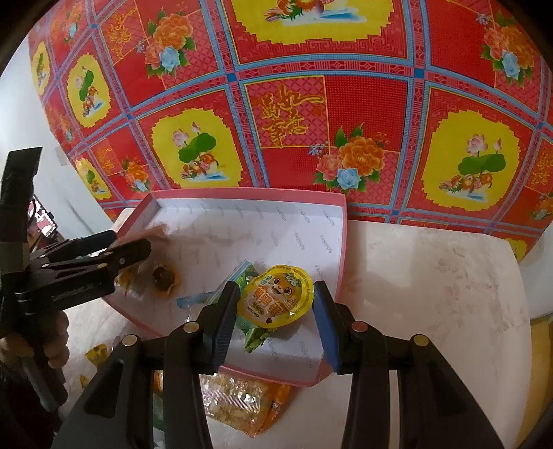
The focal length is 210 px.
is the spot at pixel x=314, y=303 closer than 2 inches to the camera
(Y/N) -> N.
dist the spot at pixel x=252, y=259 to the spot at pixel x=333, y=136? In inches, please. -> 5.4
distance camera the spot at pixel x=389, y=198
In inches, please. -> 7.6
